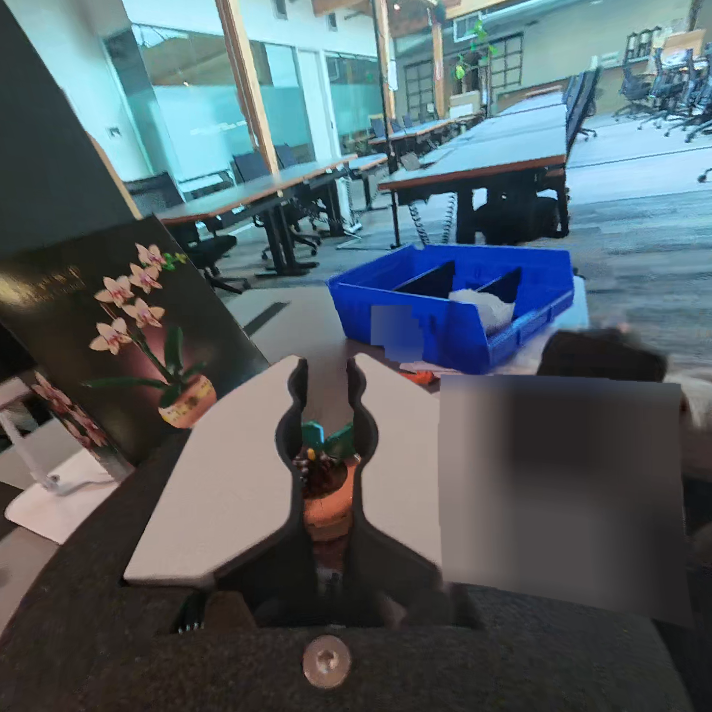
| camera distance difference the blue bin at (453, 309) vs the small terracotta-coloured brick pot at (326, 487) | 18.9 cm |
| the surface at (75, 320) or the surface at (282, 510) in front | The surface at (282, 510) |
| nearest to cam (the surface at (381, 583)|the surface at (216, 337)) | The surface at (381, 583) |
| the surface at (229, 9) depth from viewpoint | 403.8 cm |
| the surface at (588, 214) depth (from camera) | 366.5 cm |
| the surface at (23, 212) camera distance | 37.2 cm |
